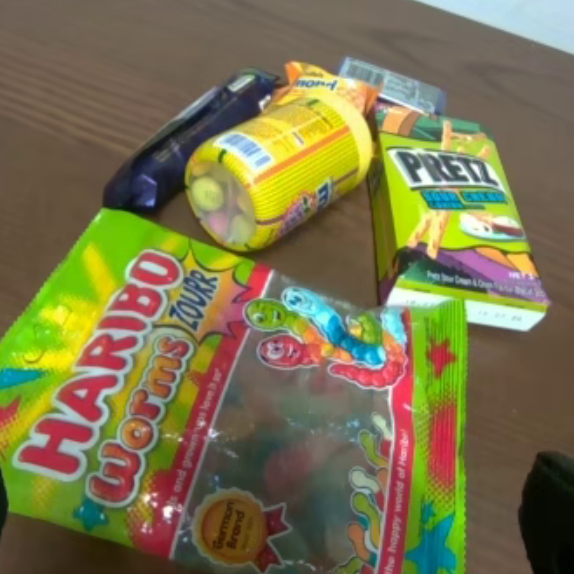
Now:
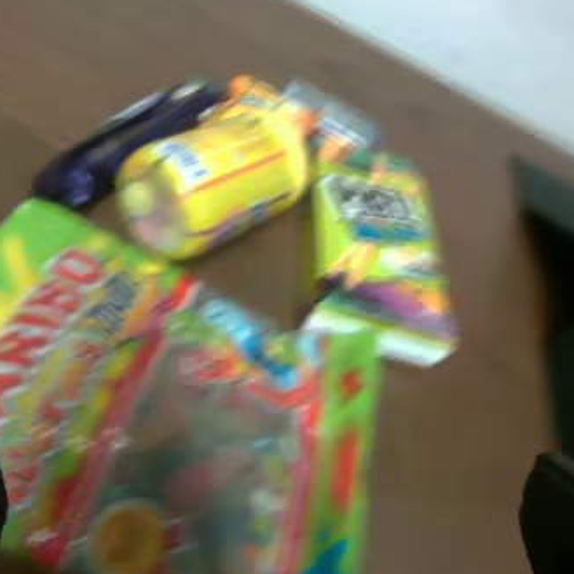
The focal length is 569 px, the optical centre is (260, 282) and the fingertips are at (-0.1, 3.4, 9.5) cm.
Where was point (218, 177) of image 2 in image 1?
[281, 163]
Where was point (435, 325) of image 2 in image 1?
[527, 287]
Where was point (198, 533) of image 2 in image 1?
[298, 516]
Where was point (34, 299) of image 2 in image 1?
[117, 303]
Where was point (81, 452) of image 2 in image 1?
[176, 445]
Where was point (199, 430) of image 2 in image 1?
[290, 415]
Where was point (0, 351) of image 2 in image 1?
[92, 355]
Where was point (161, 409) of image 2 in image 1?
[250, 397]
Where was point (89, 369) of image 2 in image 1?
[176, 364]
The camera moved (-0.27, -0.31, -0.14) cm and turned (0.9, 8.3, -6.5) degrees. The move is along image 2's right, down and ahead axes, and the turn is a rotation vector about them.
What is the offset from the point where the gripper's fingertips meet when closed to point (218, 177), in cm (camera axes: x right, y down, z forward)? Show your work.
In image 1: (281, 163)
Lens distortion: small
With the camera's turn undone = (281, 163) rotated by (-0.9, -8.3, 6.5) degrees = (211, 170)
Disparity in x = 211 - 218 = -7 px, too small to triangulate
Depth: about 26.0 cm
Right of the camera = (x - centre x) * depth / focal length = (218 - 260) * 26.0 / 569 = -1.9 cm
Down from the camera = (y - centre y) * depth / focal length = (177 - 282) * 26.0 / 569 = -4.8 cm
Offset = (right, down, depth) - fingertips = (-1.9, -4.8, 26.0) - (-0.1, 3.4, 9.5) = (-1.8, -8.2, 16.5) cm
Is that point where the fingertips would close? no
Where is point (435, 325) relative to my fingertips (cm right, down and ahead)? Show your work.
In image 1: (527, 287)
Lens distortion: small
With the camera's turn undone = (527, 287) rotated by (-0.9, -8.3, 6.5) degrees = (430, 319)
Disparity in y = 319 - 325 = -6 px, too small to triangulate
Depth: about 29.0 cm
Right of the camera = (x - centre x) * depth / focal length = (435 - 260) * 29.0 / 569 = 8.9 cm
Down from the camera = (y - centre y) * depth / focal length = (325 - 282) * 29.0 / 569 = 2.2 cm
Offset = (right, down, depth) - fingertips = (8.9, 2.2, 29.0) - (-0.1, 3.4, 9.5) = (9.0, -1.2, 19.5) cm
Is that point where the fingertips would close? no
